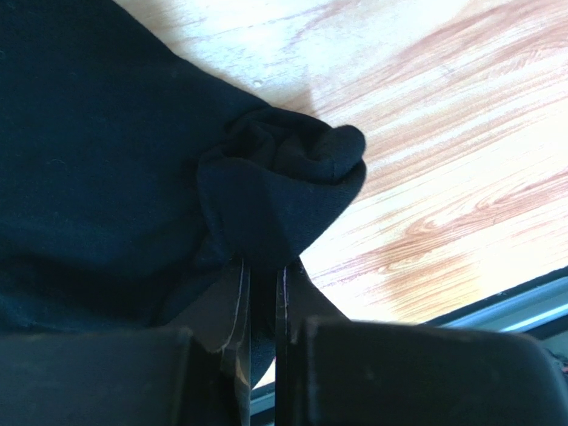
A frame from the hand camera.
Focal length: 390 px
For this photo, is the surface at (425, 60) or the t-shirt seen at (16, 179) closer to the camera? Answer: It looks like the t-shirt seen at (16, 179) is nearer.
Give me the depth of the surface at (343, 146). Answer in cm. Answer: I'd say 14.7 centimeters.
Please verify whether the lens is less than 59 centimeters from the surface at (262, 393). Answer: yes
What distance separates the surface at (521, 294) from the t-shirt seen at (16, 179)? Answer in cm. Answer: Close to 28.7 centimeters.
